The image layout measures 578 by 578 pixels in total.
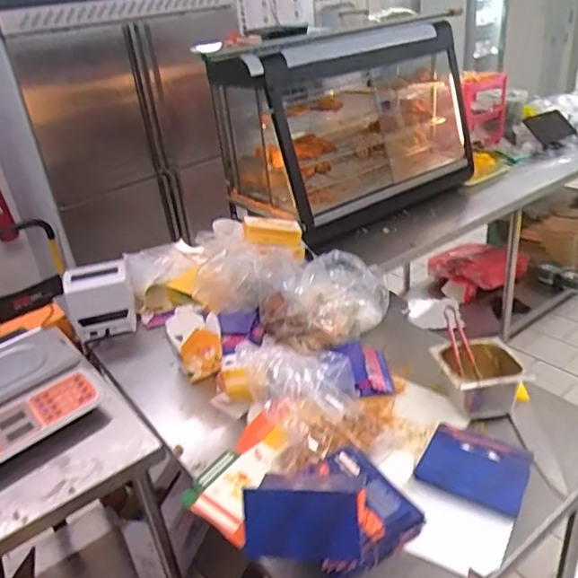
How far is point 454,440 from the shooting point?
1057 millimetres

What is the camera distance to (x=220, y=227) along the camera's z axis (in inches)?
80.81

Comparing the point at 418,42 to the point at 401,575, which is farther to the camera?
the point at 418,42

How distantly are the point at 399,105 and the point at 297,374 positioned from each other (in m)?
1.674

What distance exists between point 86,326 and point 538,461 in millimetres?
1227

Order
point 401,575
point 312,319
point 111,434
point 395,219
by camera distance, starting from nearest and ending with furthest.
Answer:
point 401,575
point 111,434
point 312,319
point 395,219

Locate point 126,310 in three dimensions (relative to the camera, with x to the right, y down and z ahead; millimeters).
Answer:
(-489, 66, 1653)

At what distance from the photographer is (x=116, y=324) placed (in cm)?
164.4

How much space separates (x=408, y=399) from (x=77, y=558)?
1304mm

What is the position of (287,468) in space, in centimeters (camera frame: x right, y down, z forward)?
(-0.3, 33.7, 102.6)

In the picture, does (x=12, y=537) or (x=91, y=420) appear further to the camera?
(x=91, y=420)

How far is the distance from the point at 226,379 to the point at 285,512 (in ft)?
1.507

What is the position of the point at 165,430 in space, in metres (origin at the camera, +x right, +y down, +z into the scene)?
(-0.301, 0.345, 1.338)

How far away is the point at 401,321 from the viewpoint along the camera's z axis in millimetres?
1545

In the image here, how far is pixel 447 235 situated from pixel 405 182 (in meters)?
0.289

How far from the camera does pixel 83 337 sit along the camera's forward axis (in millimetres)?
1616

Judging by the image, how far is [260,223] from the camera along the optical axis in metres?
1.784

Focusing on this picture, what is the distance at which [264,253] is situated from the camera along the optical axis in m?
1.641

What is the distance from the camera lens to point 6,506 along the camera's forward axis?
1110 millimetres

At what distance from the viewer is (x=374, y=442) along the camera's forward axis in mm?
1043

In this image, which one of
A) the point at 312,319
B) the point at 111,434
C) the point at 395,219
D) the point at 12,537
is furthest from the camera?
the point at 395,219

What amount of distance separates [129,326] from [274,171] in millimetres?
721

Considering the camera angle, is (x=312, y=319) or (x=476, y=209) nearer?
(x=312, y=319)
